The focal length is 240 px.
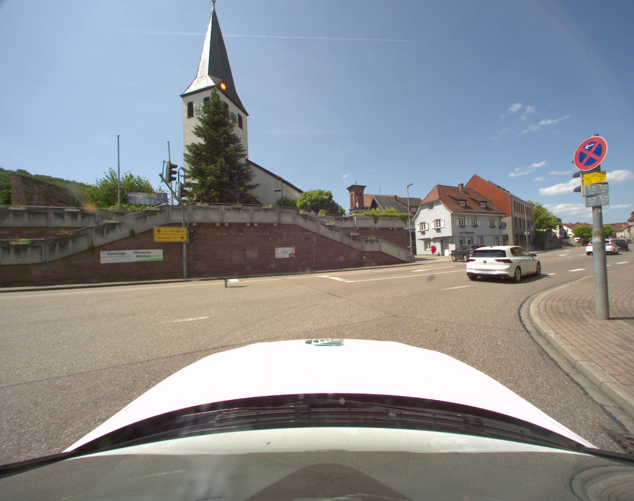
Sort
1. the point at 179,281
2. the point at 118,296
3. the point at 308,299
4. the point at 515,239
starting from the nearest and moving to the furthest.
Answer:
1. the point at 308,299
2. the point at 118,296
3. the point at 179,281
4. the point at 515,239

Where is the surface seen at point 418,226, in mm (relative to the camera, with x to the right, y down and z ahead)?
(14833, -3464, 36142)

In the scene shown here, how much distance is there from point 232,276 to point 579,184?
685 inches

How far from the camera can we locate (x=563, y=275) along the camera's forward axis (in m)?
10.2

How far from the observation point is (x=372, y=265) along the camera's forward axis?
23.5 m

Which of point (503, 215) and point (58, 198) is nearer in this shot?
point (58, 198)

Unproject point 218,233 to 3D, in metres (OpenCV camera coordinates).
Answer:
(-7.95, -1.16, 18.38)

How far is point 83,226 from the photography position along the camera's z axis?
1734 centimetres

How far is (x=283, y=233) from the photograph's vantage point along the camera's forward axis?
2031 cm

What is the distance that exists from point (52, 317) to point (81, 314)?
558mm

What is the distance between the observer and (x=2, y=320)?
5757 millimetres

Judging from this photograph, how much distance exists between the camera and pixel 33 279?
47.1 ft

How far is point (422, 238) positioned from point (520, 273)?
27.5 meters

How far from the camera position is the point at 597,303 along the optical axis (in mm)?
5438

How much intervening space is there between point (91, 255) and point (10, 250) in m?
3.63

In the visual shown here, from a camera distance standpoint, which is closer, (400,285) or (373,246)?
(400,285)

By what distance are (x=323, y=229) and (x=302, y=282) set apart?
10938mm

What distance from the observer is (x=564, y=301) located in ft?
18.7

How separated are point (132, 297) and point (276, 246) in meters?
11.9

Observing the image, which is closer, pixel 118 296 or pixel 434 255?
pixel 118 296

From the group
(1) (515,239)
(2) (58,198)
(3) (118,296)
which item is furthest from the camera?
(1) (515,239)

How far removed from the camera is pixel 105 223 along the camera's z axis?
15553mm

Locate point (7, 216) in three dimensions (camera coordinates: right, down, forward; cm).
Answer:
(-2103, -215, 1588)
